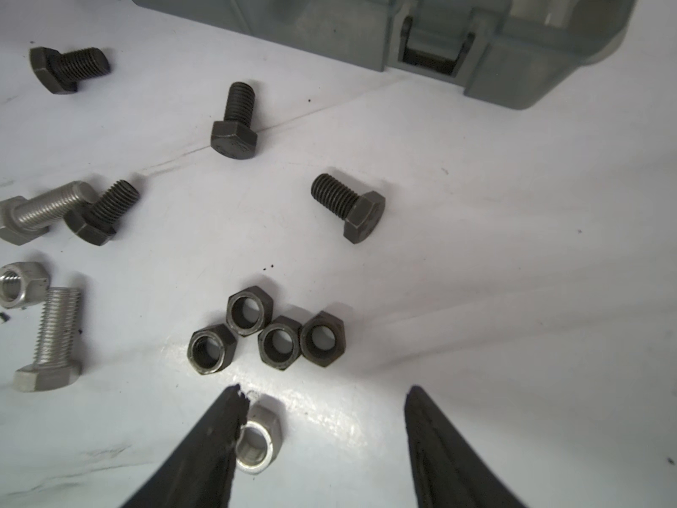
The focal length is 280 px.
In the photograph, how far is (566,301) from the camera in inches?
5.32

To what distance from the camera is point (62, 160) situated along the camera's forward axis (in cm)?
16.4

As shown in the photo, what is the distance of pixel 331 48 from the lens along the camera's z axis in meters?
0.13

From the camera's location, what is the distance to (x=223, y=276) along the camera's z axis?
0.15 metres

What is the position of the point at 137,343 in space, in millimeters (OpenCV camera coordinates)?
(-115, 48, 157)

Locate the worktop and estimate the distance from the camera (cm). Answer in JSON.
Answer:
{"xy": [541, 285], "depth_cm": 13.6}

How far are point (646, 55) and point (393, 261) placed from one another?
14.1cm

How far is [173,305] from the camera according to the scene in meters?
0.15

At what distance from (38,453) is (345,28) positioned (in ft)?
0.90

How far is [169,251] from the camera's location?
155 millimetres

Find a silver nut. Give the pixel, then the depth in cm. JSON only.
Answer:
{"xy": [257, 440], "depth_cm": 14.5}

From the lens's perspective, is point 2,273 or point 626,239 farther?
point 2,273

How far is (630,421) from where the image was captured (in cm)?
13.3

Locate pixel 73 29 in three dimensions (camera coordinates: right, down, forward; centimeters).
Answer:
(-17.0, -13.5, 16.4)

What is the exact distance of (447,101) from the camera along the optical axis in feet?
0.46

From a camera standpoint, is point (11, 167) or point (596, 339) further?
point (11, 167)

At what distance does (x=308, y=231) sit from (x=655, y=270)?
0.503ft

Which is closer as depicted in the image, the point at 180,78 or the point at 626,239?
the point at 626,239

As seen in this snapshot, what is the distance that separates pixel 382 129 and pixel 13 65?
9.70 inches
